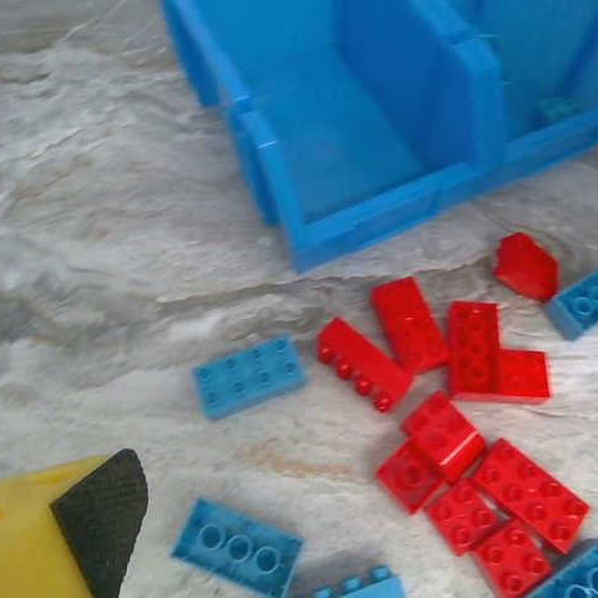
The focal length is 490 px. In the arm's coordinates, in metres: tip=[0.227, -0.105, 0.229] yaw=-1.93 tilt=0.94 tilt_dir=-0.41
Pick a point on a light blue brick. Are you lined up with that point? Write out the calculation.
Light blue brick: at (224, 542)
Spot straight below the gripper: (353, 533)
Error right in the image ≈ -0.069 m
Error up in the image ≈ -0.006 m
Image right, in the arm's axes = (cos(yaw), sin(yaw)) = (cos(-1.93), sin(-1.93)) = (-0.352, -0.936)
Image up, in the arm's axes = (-sin(yaw), cos(yaw)) = (0.936, -0.352)
Move = error right * image right + error up * image up = -0.069 * (-0.352, -0.936) + (-0.006) * (0.936, -0.352) = (0.019, 0.067) m
New position = tip + move = (0.227, -0.105) + (0.019, 0.067) = (0.246, -0.038) m
Length of the move = sqrt(0.019^2 + 0.067^2) = 0.070 m
Lined up (within 0.02 m)? 0.070 >= 0.02, so no
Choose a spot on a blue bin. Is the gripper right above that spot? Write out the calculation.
Blue bin: at (374, 112)
Spot straight below the gripper: (353, 533)
Error right in the image ≈ 0.011 m
Error up in the image ≈ 0.332 m
Image right, in the arm's axes = (cos(yaw), sin(yaw)) = (cos(-1.93), sin(-1.93)) = (-0.352, -0.936)
Image up, in the arm's axes = (-sin(yaw), cos(yaw)) = (0.936, -0.352)
Move = error right * image right + error up * image up = 0.011 * (-0.352, -0.936) + 0.332 * (0.936, -0.352) = (0.307, -0.127) m
New position = tip + move = (0.227, -0.105) + (0.307, -0.127) = (0.534, -0.232) m
Length of the move = sqrt(0.307^2 + (-0.127)^2) = 0.332 m
Lined up (within 0.02 m)? 0.332 >= 0.02, so no
